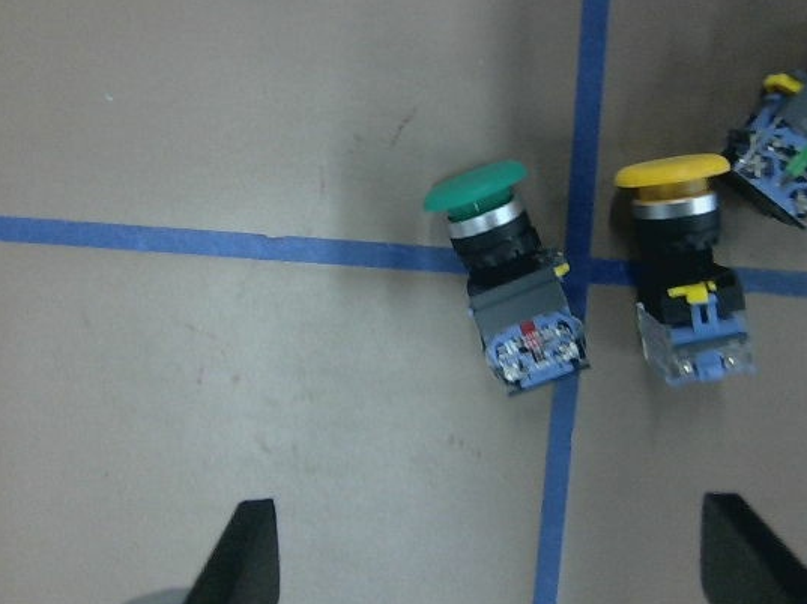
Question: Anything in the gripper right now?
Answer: No, nothing

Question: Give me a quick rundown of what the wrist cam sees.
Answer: A few push-button switch assemblies with colored caps are lying on a plain greyish-tan surface marked with crossing blue lines. Two are fully in view, one with a green cap and one with a yellow cap, and another is cut off at the right edge. Dark gripper fingertips show at the bottom of the frame.

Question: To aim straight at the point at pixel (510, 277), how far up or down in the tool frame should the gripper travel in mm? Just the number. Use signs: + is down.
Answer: -42

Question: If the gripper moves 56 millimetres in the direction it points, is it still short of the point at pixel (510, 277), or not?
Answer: yes

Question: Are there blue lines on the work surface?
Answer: Yes, they cross each other

